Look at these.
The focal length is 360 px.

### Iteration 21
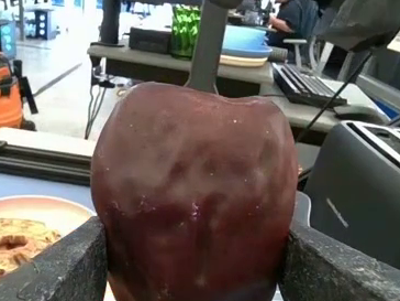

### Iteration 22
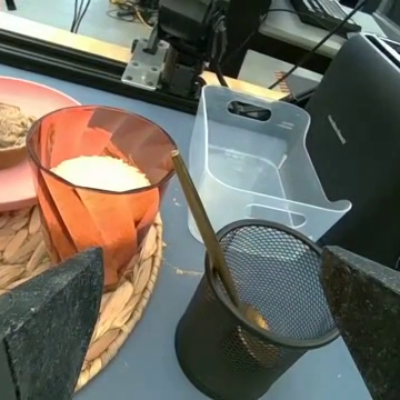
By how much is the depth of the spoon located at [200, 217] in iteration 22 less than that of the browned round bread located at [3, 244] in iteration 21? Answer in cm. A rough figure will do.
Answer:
21 cm
